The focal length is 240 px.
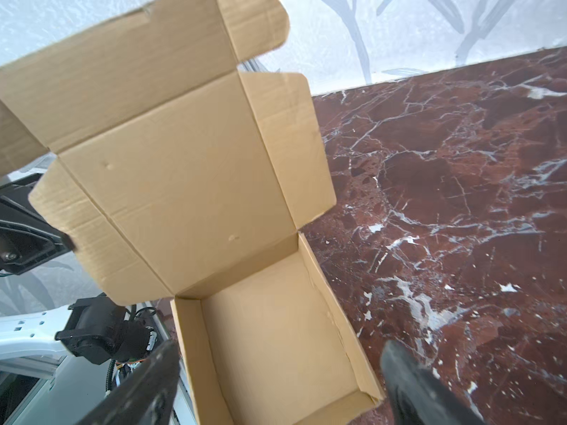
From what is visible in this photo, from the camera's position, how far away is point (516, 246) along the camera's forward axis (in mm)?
268

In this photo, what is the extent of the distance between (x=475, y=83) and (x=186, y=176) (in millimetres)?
517

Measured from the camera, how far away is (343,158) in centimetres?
50.2

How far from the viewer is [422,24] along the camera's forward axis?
496 mm

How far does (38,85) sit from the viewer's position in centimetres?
12.7

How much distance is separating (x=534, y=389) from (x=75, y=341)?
561 mm

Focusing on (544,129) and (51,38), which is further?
(51,38)

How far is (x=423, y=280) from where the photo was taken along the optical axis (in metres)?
0.295

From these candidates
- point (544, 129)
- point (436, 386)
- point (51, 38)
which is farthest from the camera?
point (51, 38)

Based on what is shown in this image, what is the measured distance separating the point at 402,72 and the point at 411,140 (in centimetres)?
24.7

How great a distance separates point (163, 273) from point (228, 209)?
8.9 centimetres

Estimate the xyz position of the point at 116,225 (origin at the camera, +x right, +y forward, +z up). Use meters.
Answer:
(-0.134, 0.188, -0.010)

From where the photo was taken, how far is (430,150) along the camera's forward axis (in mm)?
401

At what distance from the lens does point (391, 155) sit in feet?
1.442

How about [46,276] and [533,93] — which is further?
[46,276]

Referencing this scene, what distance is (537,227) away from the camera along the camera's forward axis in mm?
268

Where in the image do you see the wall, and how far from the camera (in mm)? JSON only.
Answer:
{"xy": [56, 22], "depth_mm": 531}

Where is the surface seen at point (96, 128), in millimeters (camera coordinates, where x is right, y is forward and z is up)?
(-118, 149, 50)
